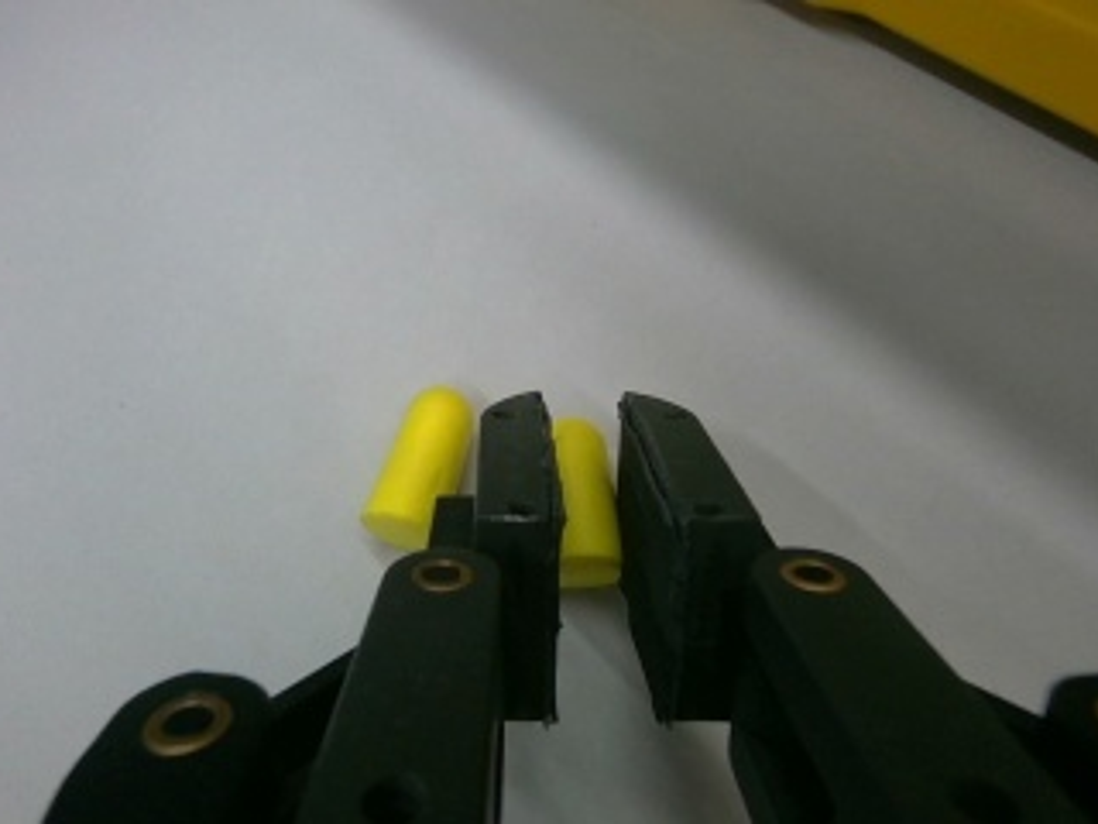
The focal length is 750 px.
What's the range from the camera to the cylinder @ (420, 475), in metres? 0.090 m
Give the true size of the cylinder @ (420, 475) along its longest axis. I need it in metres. 0.021 m
